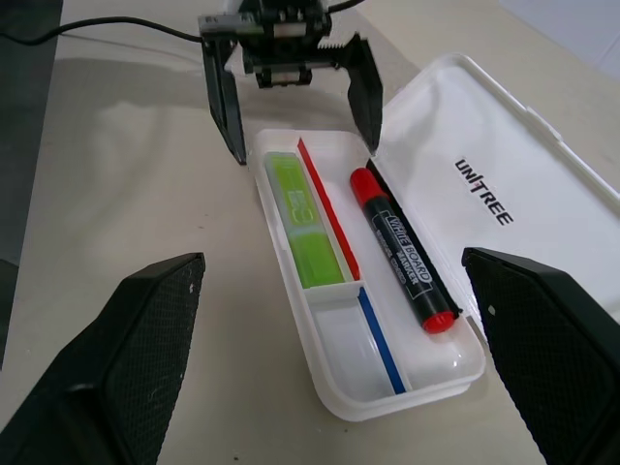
Prompt: In terms of depth, which comes first from the camera: point (552, 207) or point (177, 138)?
Response: Point (552, 207)

Prompt: I need to know: is point (46, 273) nearer the camera than point (457, 233) is?
Response: Yes

Prompt: Where along the depth axis is the open pencil case at (373, 388), counting from the camera, in cm?
Response: 18.8 centimeters

Prompt: Distance between point (457, 233) and the open pencil case at (373, 388) please
Give it in cm.
Response: 11.0 centimeters

Prompt: Which is nearer to the camera, would you say: point (148, 375) or point (327, 323)?
Response: Point (148, 375)

Prompt: Is point (357, 397) in excess of 30 centimeters from the lens?
Response: No

Prompt: Can you estimate how far point (327, 323) is from point (177, 138), in cm?
Response: 17.8 centimeters

Prompt: Determine the distance from point (357, 397) to point (552, 207). Give it in cm.
Response: 14.4 centimeters

